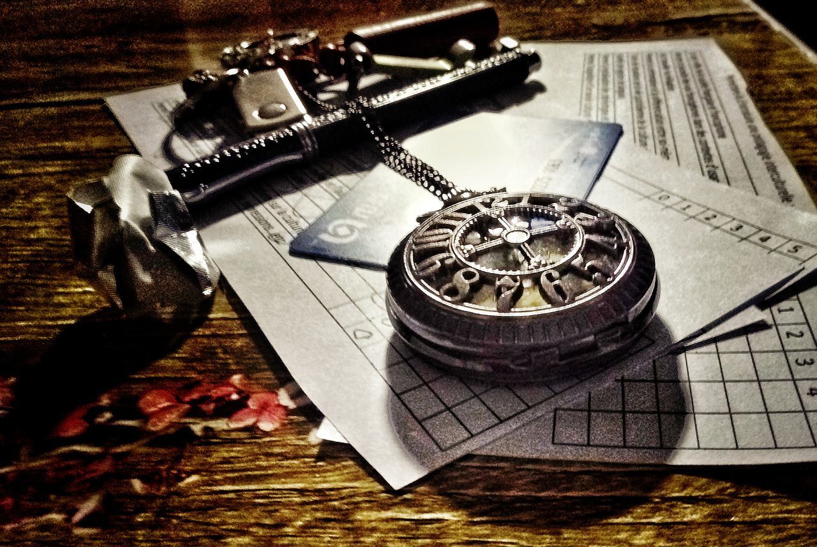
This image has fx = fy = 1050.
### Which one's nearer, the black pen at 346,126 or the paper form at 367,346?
the paper form

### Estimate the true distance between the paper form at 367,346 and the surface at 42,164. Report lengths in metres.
about 0.134 metres

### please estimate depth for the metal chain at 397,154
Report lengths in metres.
about 0.285 metres

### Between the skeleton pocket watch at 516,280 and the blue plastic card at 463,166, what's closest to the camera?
the skeleton pocket watch

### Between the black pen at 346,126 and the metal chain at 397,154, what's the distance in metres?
about 0.017 metres

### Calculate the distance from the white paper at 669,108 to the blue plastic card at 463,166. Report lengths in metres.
about 0.069 metres

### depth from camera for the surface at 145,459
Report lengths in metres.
about 0.195 metres

